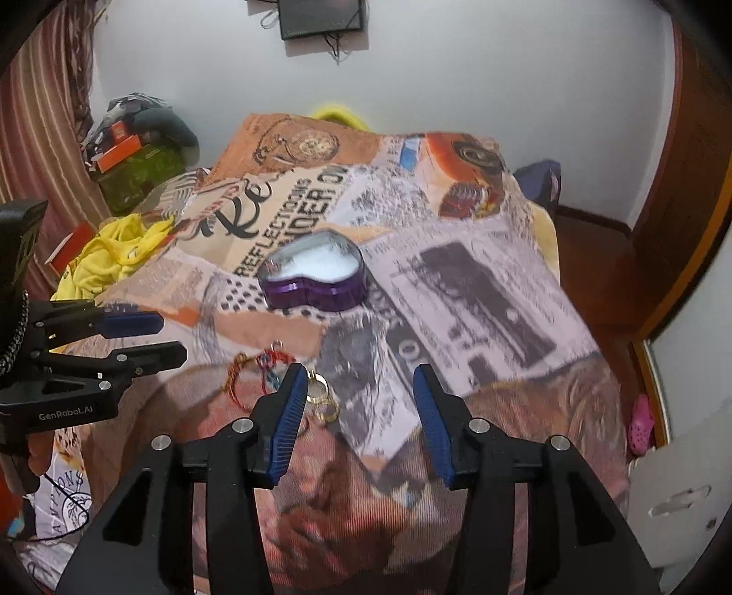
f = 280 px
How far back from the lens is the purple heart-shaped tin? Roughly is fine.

Roughly 10 inches

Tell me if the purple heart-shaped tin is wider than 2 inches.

Yes

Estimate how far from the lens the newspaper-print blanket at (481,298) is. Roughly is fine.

Roughly 10 inches

